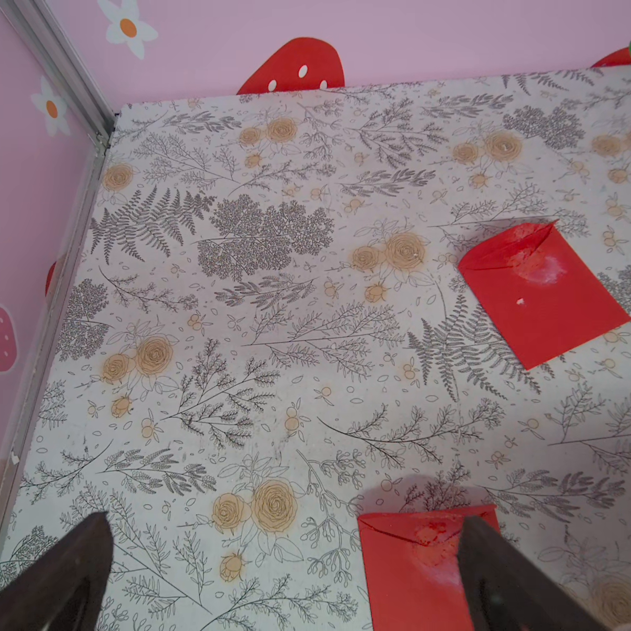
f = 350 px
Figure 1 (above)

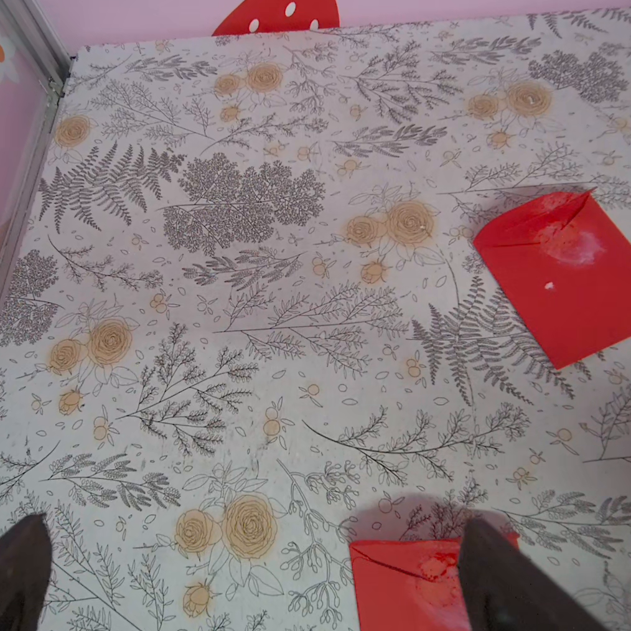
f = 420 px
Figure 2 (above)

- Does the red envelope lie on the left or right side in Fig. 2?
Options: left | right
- right
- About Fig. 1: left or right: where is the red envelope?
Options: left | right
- right
